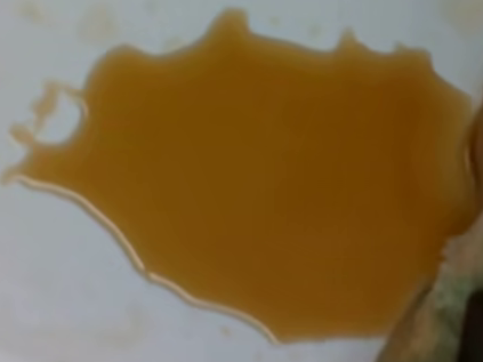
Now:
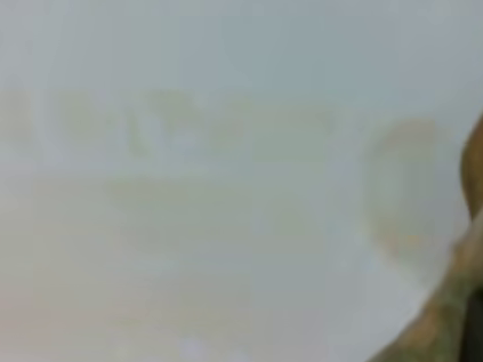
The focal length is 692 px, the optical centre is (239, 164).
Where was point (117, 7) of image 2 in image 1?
out of view
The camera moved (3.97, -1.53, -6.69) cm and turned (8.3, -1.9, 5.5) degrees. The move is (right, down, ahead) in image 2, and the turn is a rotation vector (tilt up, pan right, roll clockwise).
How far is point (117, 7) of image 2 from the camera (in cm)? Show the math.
In image 1: out of view, so can't triangulate
Estimated depth: about 20.4 cm
